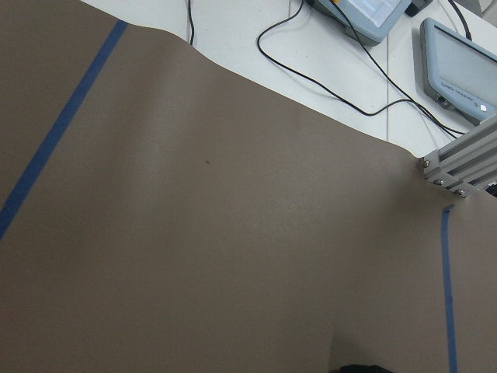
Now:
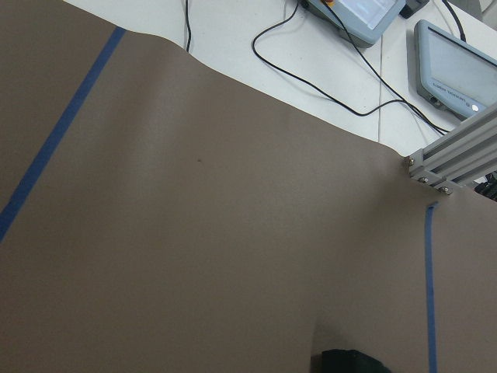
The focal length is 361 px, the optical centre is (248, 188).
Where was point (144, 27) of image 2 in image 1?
[145, 23]
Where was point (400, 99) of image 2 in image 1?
[407, 98]
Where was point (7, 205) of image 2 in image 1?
[1, 211]
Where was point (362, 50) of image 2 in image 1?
[368, 49]
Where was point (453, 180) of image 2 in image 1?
[469, 183]
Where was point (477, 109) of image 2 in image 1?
[485, 109]
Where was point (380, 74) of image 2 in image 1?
[387, 73]
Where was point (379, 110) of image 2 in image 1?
[387, 110]
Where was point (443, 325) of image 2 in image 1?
[463, 336]
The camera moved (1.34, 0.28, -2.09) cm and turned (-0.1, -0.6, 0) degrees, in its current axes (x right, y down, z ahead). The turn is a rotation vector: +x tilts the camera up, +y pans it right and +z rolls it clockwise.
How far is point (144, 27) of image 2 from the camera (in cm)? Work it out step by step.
In image 1: (145, 23)
Lens distortion: small
Corrected for the turn = (145, 23) rotated by (0.1, 0.6, 0) degrees = (149, 23)
Shift in x = 149 − 144 = 5 px, too small to triangulate
Depth by eye ≈ 52.8 cm
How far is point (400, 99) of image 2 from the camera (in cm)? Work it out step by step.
In image 1: (407, 98)
Lens distortion: small
Corrected for the turn = (407, 98) rotated by (0.1, 0.6, 0) degrees = (412, 97)
Shift in x = 412 − 400 = 12 px
Pixels from centre = 412 − 248 = 164 px
Depth = (focal length × move right − pixels from centre × move ahead) ÷ shift = (361 × 1.34 − 164 × (-2.09)) ÷ 12 = (483.74 − (-342.76)) ÷ 12 = 826.5 ÷ 12 = 68.9 cm
